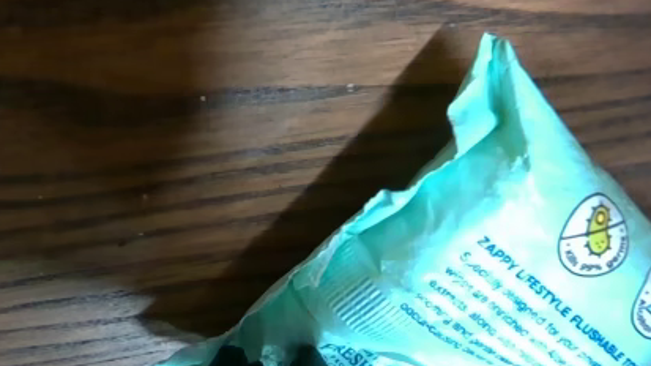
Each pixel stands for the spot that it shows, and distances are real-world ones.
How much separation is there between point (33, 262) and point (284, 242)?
4.5 centimetres

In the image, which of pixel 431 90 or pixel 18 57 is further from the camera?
pixel 431 90

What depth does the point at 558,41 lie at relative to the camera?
9.6 cm

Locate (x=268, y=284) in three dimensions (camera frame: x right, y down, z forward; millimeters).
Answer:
(-11, 20, 99)

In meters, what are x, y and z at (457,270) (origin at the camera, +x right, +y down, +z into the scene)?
(0.019, 0.013, 0.080)

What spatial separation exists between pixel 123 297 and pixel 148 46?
0.046 m

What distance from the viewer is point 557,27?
9.5 centimetres

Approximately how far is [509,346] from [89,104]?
0.077 metres

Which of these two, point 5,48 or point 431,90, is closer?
point 5,48

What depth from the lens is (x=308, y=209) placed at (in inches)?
3.72

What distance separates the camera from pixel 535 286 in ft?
0.271

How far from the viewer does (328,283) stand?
8.1 cm

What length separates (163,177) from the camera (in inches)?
3.26

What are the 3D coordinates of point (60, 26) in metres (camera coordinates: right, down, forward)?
(-0.037, -0.022, 0.068)

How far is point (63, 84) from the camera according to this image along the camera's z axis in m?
0.071

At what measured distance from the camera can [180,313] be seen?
0.314ft

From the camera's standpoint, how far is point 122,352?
0.095 metres

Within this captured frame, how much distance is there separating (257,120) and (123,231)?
0.030 m

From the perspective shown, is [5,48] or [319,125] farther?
[319,125]

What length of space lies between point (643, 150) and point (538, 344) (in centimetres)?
5.3

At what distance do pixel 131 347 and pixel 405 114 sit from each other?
6.8cm
